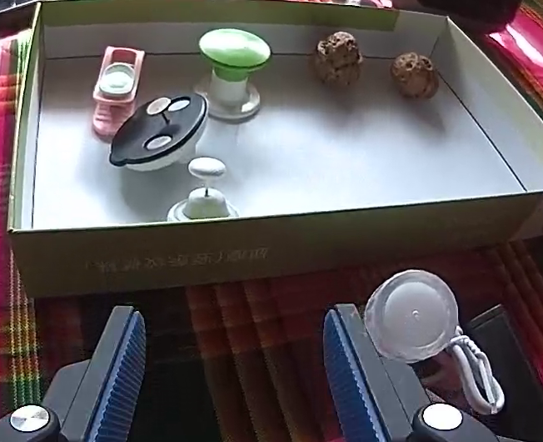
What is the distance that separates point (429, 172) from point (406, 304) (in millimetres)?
113

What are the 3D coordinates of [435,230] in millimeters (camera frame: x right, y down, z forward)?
(63, 4, 190)

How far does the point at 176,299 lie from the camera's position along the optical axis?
0.17m

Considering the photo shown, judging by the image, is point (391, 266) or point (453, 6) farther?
point (453, 6)

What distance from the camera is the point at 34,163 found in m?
0.19

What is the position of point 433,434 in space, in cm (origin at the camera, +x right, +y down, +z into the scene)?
(2.7, 3.5, 7.6)

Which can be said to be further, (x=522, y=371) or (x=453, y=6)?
(x=453, y=6)

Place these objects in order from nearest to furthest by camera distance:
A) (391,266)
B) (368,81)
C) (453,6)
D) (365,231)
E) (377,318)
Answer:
1. (377,318)
2. (365,231)
3. (391,266)
4. (368,81)
5. (453,6)

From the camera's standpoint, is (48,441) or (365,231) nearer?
(48,441)

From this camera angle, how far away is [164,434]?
0.463 ft

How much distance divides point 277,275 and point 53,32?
6.49 inches

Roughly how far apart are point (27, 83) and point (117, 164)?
0.05 meters

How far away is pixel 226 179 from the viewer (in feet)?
0.69

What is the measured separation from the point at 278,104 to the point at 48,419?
0.20 metres

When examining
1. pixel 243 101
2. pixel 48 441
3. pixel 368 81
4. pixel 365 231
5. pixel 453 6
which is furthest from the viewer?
pixel 453 6

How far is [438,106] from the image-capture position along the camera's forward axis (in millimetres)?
282

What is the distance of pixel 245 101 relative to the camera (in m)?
0.24

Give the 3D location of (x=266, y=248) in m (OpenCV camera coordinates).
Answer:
(-0.001, 0.009, 0.167)

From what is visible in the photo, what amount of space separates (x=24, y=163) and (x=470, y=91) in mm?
243

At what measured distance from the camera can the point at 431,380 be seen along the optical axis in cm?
15.7

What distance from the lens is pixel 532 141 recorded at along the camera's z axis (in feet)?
0.79

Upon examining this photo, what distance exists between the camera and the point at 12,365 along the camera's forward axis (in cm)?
14.2

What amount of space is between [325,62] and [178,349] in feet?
0.54
